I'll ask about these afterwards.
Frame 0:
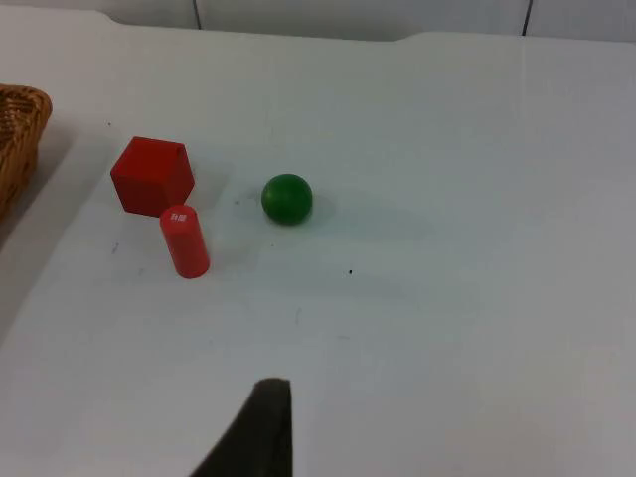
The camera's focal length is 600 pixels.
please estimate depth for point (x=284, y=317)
467 millimetres
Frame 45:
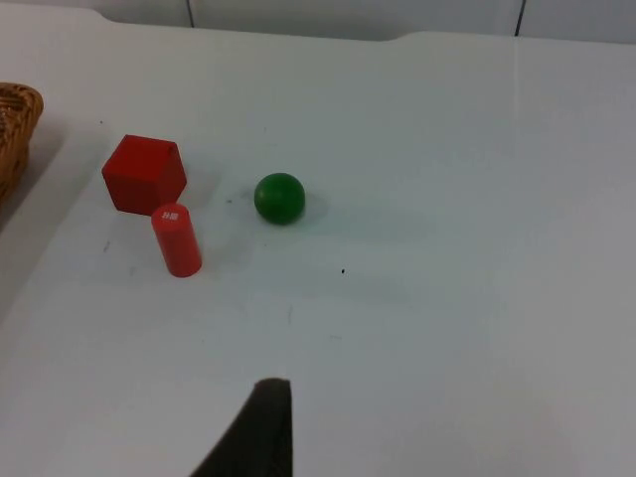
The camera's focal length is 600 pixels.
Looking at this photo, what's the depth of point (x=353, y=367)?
437 millimetres
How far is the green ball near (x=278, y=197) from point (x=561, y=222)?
246 millimetres
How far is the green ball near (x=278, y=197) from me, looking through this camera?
507 millimetres
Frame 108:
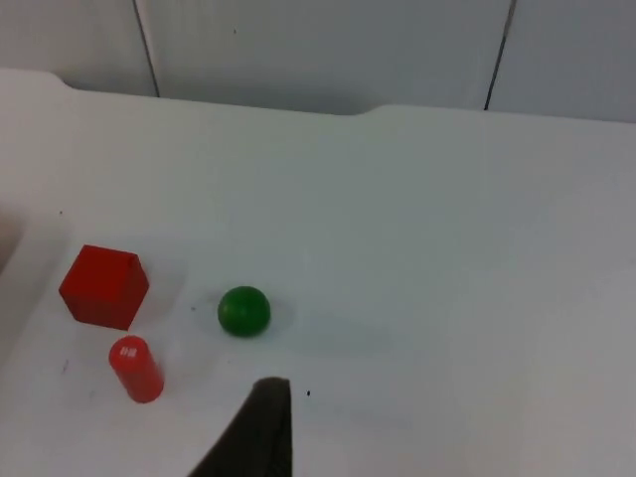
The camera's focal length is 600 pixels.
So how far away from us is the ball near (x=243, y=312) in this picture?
500 millimetres
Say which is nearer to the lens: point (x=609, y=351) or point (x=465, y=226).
Point (x=609, y=351)
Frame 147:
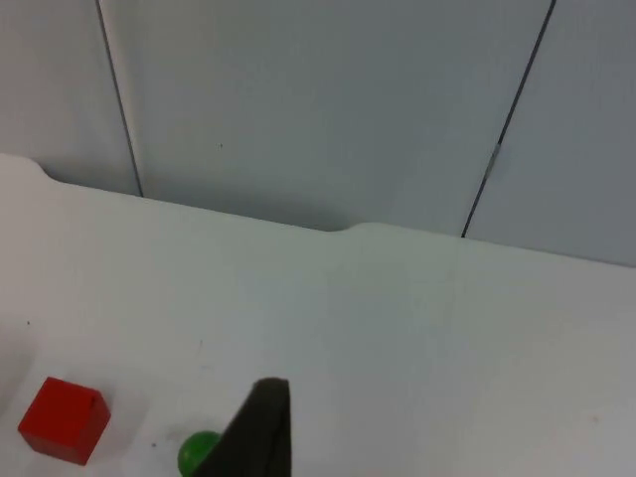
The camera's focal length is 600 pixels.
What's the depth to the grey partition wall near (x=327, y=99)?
606 millimetres
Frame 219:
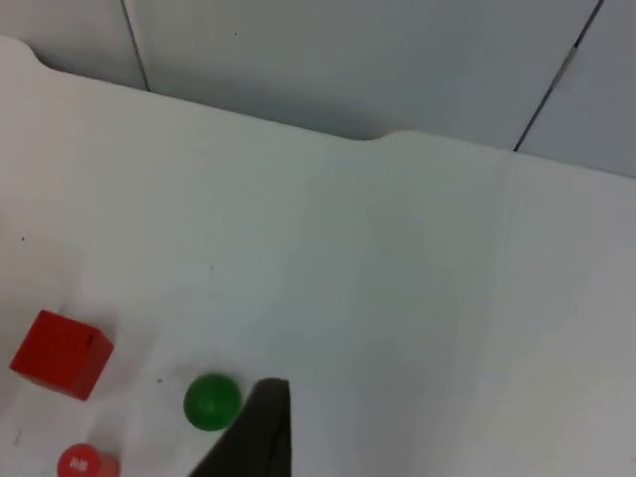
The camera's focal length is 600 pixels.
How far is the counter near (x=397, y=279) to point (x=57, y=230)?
318 millimetres
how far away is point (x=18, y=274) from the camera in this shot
539 millimetres
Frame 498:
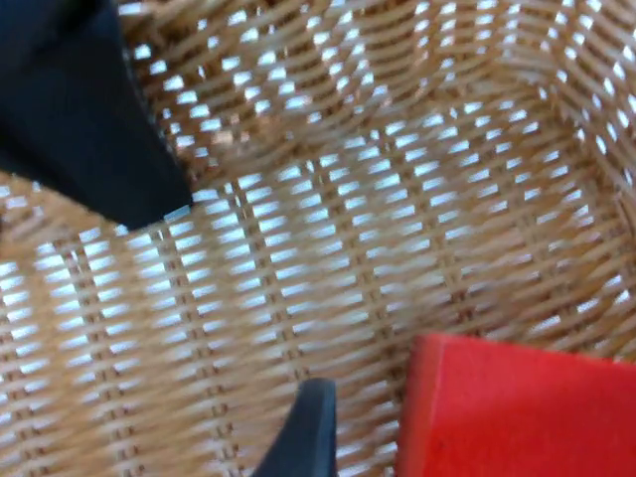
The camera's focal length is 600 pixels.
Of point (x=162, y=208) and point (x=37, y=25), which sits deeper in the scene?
Point (x=162, y=208)
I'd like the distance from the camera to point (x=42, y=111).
128 millimetres
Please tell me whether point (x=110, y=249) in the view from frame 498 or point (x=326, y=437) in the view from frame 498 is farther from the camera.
Point (x=110, y=249) in the view from frame 498
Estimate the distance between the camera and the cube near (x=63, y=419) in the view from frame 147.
498 millimetres
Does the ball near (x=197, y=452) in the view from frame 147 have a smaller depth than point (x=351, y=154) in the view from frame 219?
Yes
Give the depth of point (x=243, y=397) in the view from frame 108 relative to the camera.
490 millimetres
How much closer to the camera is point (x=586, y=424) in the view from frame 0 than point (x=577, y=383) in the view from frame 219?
123 millimetres
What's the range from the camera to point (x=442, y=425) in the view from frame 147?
573 millimetres
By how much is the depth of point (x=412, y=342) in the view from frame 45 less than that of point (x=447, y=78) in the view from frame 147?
111 millimetres
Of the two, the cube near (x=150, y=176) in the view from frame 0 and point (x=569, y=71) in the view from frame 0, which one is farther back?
Point (x=569, y=71) in the view from frame 0
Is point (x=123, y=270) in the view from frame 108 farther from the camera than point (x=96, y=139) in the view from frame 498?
Yes
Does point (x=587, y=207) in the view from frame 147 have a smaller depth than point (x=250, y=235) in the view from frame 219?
No
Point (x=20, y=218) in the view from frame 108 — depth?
611 millimetres
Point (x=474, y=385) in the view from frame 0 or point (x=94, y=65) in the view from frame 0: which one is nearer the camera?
Point (x=474, y=385) in the view from frame 0
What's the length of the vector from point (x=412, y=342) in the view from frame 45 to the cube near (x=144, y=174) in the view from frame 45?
259 millimetres
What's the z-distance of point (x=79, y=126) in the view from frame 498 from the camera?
135 millimetres
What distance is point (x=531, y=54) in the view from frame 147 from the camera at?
527 millimetres
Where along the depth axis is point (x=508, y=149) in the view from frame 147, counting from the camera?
615 millimetres
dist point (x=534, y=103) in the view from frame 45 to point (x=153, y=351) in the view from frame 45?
460 millimetres
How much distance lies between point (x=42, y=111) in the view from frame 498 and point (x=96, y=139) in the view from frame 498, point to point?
14 millimetres
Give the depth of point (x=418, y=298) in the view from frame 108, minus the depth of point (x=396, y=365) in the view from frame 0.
114 millimetres
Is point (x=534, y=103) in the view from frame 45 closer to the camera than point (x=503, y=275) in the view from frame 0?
No
